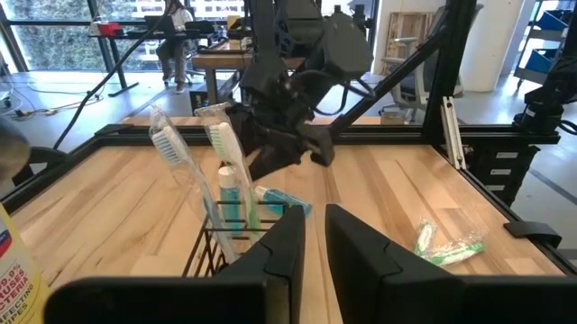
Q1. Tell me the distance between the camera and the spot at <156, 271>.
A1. About 13.0 in.

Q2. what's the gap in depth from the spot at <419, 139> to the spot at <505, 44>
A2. About 112.0 in.

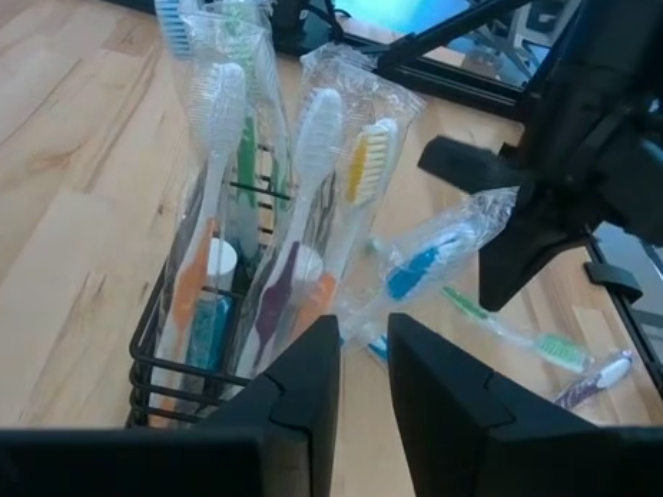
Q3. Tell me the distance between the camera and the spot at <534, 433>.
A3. About 2.2 in.

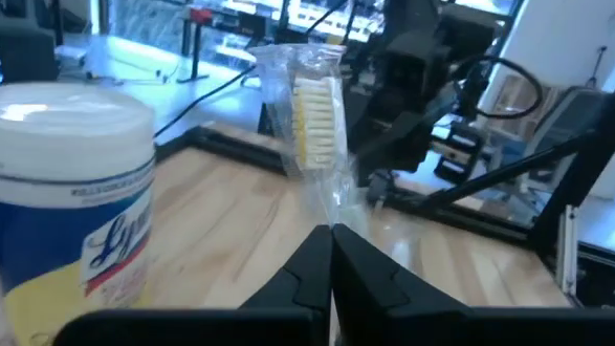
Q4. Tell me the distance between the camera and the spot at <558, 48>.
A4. About 139.8 in.

